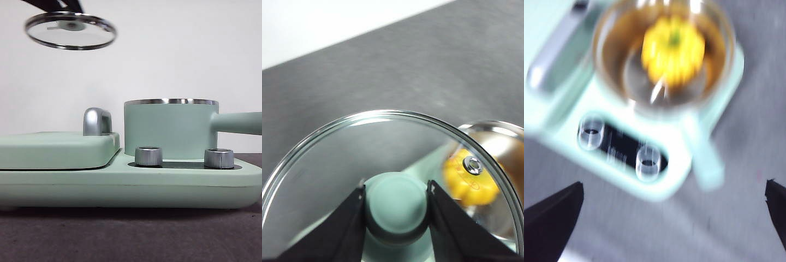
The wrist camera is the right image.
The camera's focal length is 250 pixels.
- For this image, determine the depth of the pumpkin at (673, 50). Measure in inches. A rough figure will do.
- It's roughly 12 inches from the lens.
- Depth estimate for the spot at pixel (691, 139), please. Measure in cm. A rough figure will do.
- About 28 centimeters.
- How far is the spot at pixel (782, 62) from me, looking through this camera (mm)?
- It's 395 millimeters away.
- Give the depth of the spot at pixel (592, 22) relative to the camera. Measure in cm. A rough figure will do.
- I'd say 30 centimeters.
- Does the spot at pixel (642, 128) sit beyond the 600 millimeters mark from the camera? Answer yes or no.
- No.
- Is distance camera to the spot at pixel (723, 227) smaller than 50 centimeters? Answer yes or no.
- Yes.
